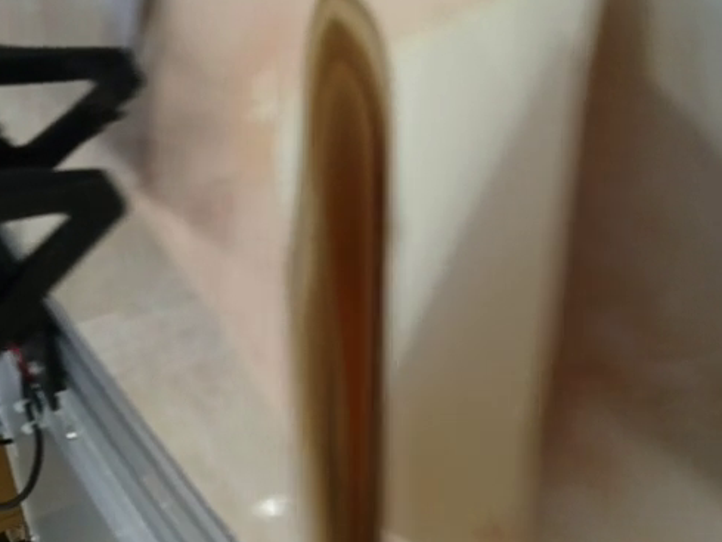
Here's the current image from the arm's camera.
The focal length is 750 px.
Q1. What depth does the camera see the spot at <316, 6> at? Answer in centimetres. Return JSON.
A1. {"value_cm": 15.3}

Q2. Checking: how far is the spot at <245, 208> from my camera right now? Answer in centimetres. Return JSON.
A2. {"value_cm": 20.1}

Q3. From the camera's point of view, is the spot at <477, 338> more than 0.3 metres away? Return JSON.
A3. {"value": false}

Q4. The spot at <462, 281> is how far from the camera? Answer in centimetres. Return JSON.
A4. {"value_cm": 13.9}

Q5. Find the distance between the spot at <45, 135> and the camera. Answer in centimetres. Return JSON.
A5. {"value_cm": 24.6}

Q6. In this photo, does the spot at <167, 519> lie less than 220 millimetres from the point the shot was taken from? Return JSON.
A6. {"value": false}

